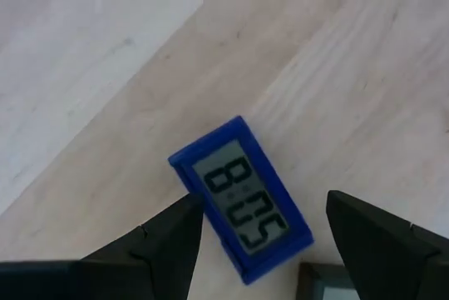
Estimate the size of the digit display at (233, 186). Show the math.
Actual size ≈ 6.2 cm
Edges: (203, 137), (281, 262)
Size in pixels = √((281 − 203)² + (262 − 137)²) = 147 px
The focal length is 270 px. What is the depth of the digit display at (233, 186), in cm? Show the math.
Depth = focal length × actual size ÷ size in pixels = 270 × 6.2 ÷ 147 = 11.4 cm
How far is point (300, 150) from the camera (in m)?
0.12
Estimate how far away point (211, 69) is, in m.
0.12
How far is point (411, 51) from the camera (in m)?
0.13
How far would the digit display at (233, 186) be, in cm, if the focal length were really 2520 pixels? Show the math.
Depth = focal length × actual size ÷ size in pixels = 2520 × 6.2 ÷ 147 = 106.3 cm
